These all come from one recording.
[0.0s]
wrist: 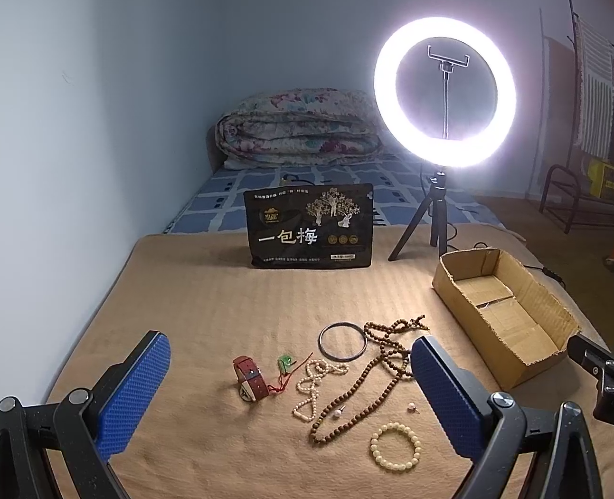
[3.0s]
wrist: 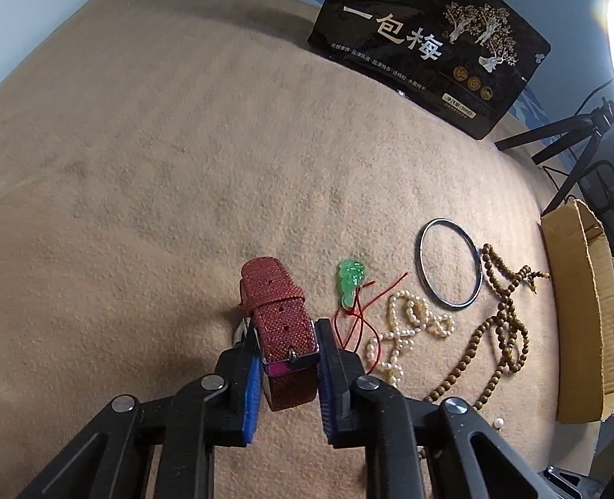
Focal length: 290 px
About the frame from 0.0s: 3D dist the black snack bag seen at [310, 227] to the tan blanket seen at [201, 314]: 25.2cm
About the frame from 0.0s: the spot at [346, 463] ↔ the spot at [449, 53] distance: 58.2cm
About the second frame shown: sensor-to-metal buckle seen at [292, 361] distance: 9.6cm
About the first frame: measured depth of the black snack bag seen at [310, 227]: 54.9cm
